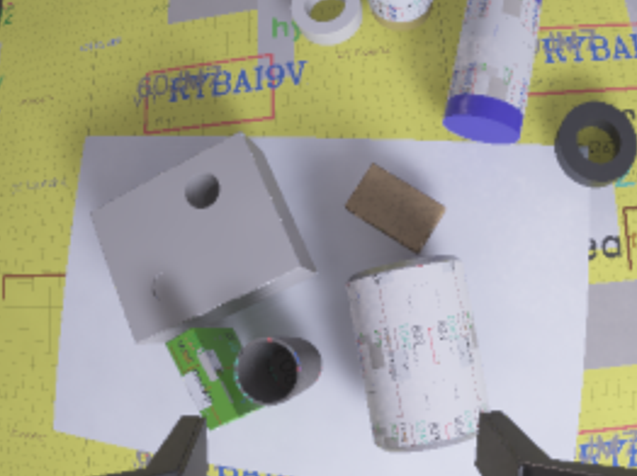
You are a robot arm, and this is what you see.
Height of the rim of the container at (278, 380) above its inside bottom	6.7 centimeters
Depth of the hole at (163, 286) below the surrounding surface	0.3 centimeters
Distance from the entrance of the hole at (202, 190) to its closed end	3.4 centimeters
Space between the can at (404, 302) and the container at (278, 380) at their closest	3.0 centimeters
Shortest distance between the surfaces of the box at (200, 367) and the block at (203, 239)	0.9 centimeters
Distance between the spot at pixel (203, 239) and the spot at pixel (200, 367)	8.5 centimeters
